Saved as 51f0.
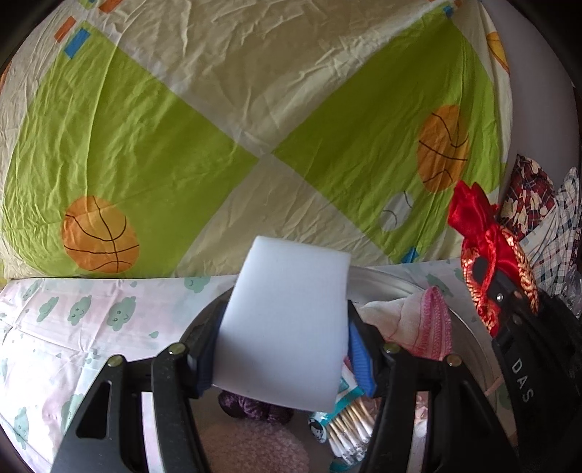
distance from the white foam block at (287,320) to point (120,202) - 25.6 cm.
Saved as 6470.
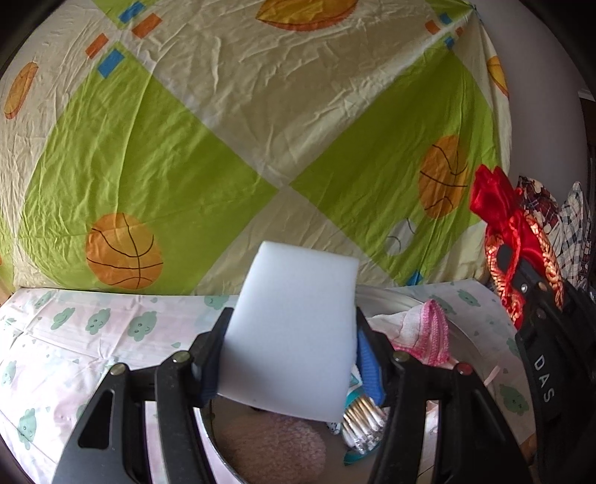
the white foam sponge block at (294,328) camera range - 9.5 cm.
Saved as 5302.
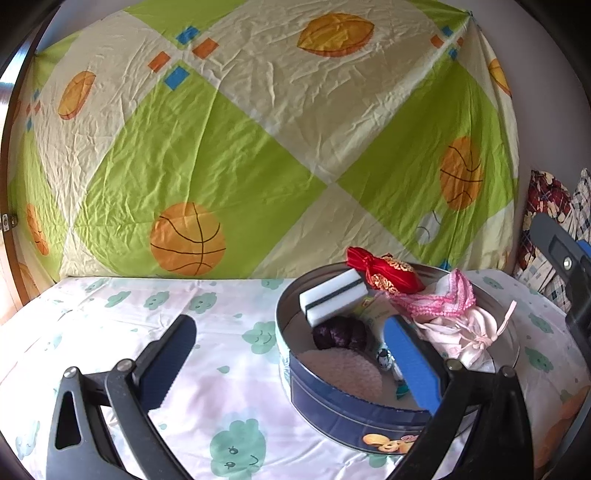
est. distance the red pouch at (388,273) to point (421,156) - 26.6 cm.
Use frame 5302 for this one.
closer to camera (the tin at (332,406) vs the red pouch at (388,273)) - The tin.
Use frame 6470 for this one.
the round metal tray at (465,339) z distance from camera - 18.2 cm.
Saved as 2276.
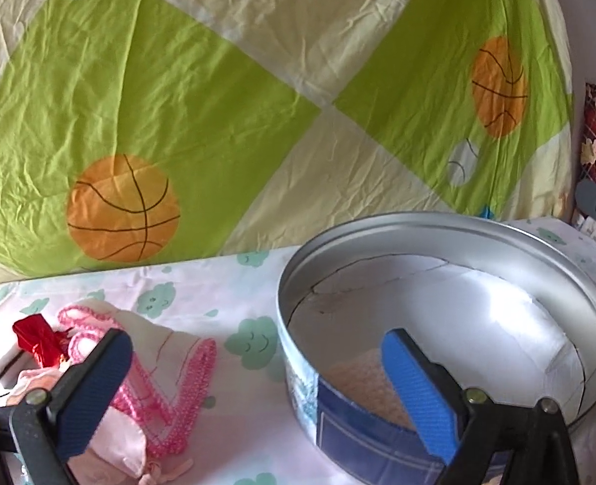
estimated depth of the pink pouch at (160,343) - 20.1 cm.
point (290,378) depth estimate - 17.5 cm.
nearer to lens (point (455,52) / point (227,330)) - Point (227,330).
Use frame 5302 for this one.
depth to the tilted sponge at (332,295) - 20.2 cm.
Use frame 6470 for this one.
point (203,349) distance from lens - 7.8 cm.
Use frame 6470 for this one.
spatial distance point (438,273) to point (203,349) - 49.1 cm.
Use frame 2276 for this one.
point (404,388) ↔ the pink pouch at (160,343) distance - 17.9 cm.
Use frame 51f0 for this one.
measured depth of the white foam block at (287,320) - 9.5 cm.
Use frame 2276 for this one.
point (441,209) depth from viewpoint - 41.7 cm.
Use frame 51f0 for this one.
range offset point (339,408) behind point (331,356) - 4.1 cm.
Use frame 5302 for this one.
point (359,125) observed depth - 31.5 cm.
